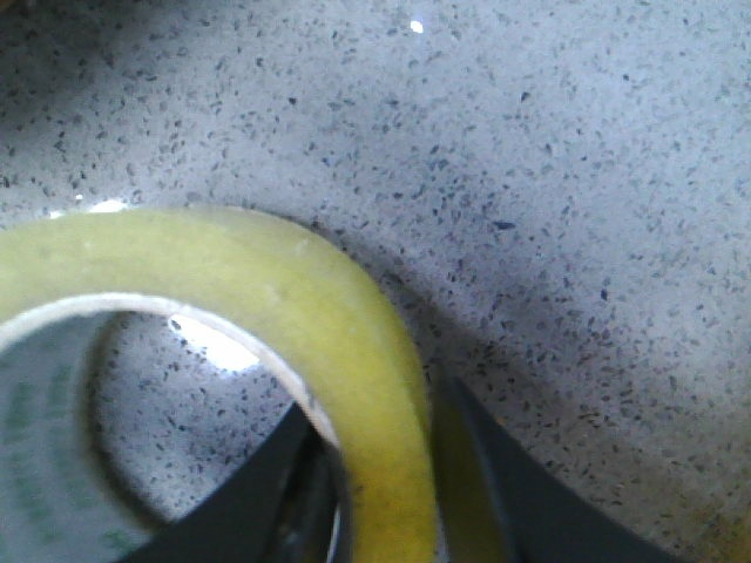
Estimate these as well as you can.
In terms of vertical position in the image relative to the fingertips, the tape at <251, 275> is further up.
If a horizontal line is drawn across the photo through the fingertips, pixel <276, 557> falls below it.
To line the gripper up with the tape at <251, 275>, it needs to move 0.022 metres to the left.
